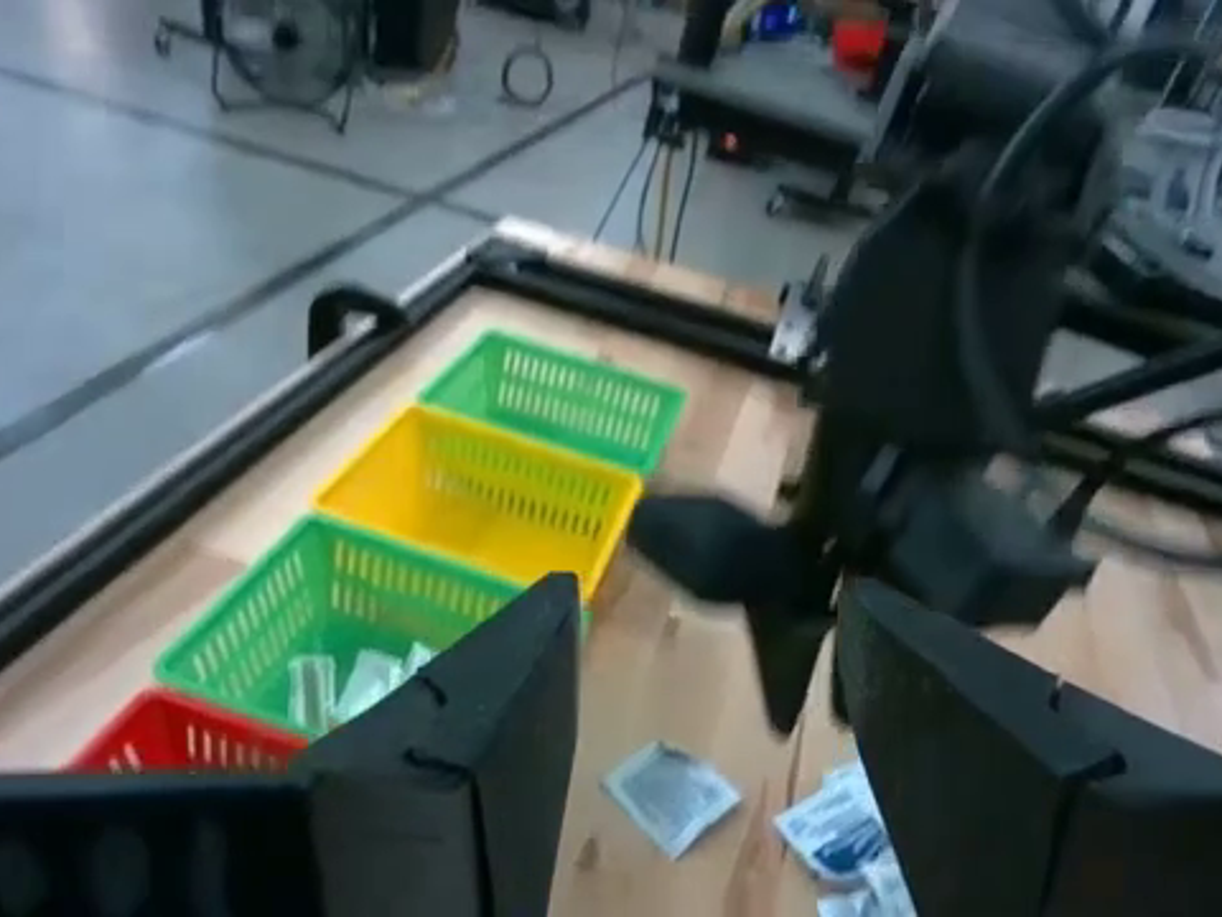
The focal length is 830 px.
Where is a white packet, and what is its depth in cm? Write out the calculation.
Position in the image: (670, 790)
Edge pixels: (634, 755), (706, 827)
Size in pixels = √((706 - 634)² + (827 - 755)²) = 102 px
Physical size ≈ 4.8 cm
Distance from the camera = focal length · physical size / size in pixels = 830 · 4.8 / 102 = 39.1 cm
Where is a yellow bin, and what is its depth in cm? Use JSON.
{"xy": [456, 485], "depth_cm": 52.5}
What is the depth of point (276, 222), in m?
2.648
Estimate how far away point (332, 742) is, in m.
0.063
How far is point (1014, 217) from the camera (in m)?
0.213
